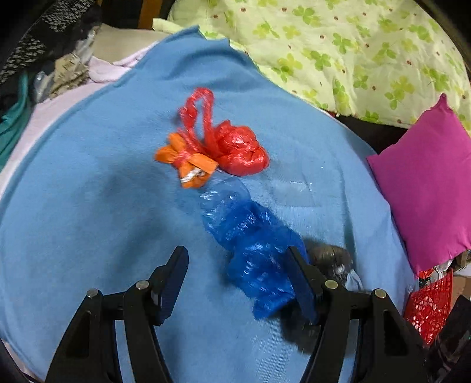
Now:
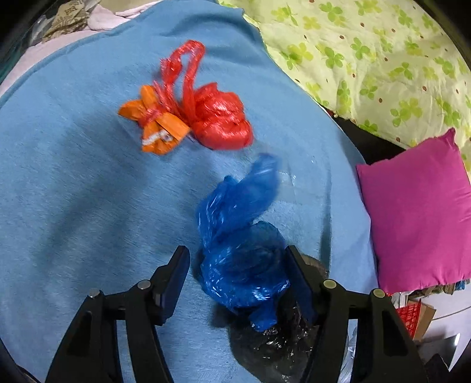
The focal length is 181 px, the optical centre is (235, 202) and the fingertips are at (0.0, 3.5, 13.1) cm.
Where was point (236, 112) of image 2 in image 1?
[251, 142]
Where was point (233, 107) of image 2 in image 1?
[247, 138]
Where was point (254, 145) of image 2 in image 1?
[271, 165]
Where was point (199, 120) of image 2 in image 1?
[223, 155]
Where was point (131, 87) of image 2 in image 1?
[157, 134]
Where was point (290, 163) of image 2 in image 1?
[304, 173]
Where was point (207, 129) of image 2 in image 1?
[231, 161]
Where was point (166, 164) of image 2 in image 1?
[205, 195]
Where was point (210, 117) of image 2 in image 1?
[231, 150]
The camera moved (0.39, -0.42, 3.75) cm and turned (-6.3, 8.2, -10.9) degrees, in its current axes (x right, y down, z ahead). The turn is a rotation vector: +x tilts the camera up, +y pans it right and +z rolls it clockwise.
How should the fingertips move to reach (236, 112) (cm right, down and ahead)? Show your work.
In image 1: (251, 142)
Lens distortion: small
Without the rotation = (251, 142) rotated by (6.3, -8.2, 10.9) degrees = (239, 121)
Disparity in y = 121 - 112 = 9 px, too small to triangulate
Depth: about 15.7 cm
Right of the camera: about 0.1 cm
Down from the camera: about -8.5 cm
Offset = (right, down, depth) - fingertips = (0.1, -8.5, 15.7) - (0.0, 3.5, 13.1) = (0.1, -12.0, 2.6) cm
Between the fingers? no
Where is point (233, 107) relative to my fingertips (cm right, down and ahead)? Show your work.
In image 1: (247, 138)
Lens distortion: too large to triangulate
Depth: about 15.5 cm
Right of the camera: about -0.2 cm
Down from the camera: about -9.0 cm
Offset = (right, down, depth) - fingertips = (-0.2, -9.0, 15.5) - (0.0, 3.5, 13.1) = (-0.2, -12.5, 2.4) cm
Between the fingers? no
